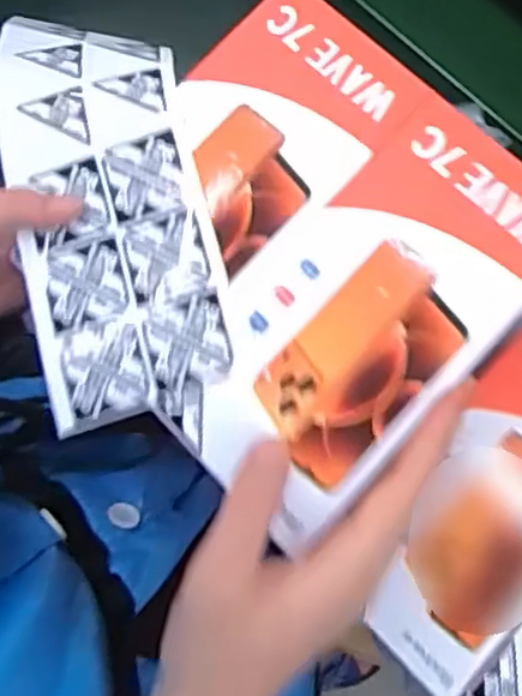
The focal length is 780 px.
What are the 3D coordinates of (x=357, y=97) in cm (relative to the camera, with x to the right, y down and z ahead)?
(4.2, -11.0, 32.8)

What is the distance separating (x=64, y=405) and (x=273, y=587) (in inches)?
4.65

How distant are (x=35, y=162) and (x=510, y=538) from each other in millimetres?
295

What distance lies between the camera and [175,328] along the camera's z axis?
341mm

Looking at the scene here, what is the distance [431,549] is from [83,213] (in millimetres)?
239

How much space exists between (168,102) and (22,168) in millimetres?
72

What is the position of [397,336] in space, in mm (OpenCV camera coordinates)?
(56, -5, 319)

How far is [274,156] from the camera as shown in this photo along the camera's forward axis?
1.103 feet

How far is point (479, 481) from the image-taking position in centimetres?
41.3

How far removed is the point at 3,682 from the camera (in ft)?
1.101

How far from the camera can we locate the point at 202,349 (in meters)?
0.338

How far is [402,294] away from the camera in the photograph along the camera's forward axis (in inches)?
12.53

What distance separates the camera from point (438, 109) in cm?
32.0

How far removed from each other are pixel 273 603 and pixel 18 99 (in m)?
0.248

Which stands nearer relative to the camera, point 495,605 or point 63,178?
point 63,178

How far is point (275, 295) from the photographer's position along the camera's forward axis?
0.333 meters

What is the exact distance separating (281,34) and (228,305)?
0.414 ft

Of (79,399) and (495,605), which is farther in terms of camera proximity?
(495,605)

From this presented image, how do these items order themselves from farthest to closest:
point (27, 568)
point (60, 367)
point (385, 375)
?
point (27, 568)
point (60, 367)
point (385, 375)

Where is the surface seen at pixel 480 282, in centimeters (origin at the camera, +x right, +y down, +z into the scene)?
(9.0, -2.7, 31.0)

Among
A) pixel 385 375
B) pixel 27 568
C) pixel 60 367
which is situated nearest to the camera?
pixel 385 375

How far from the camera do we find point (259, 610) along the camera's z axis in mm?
303

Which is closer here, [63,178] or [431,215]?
[431,215]
